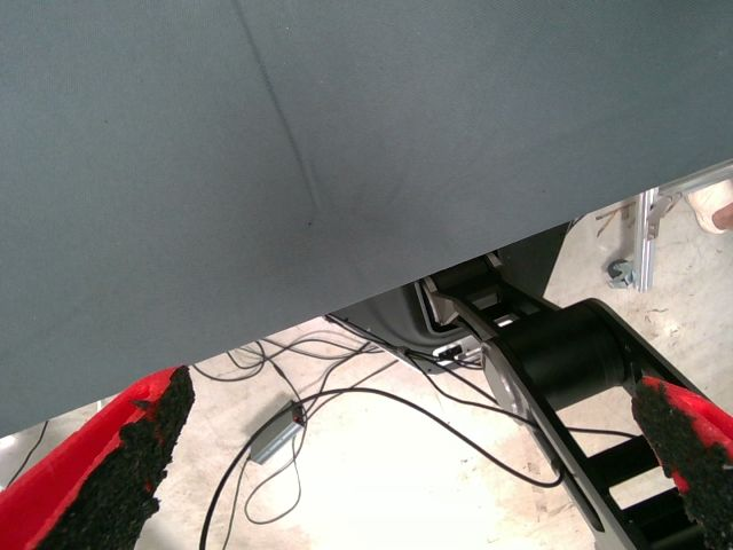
Please identify which of pixel 408,257 and the spot located at 288,150 is nearest the camera.

the spot located at 288,150

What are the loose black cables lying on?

The pale floor

Determine the distance from pixel 397,283 to pixel 408,257. (in inches)

0.8 inches

Report the point-to-point distance between pixel 203,164 and pixel 698,270. (in inches)

79.8 inches

Kindly provide the distance between pixel 48,234 and the spot located at 288,150. (in inches)

5.5 inches

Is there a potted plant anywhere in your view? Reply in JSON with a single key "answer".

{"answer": "no"}

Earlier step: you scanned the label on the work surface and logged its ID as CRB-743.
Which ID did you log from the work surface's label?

The ID I logged was CRB-743.

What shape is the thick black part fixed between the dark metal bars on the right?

Roughly cylindrical

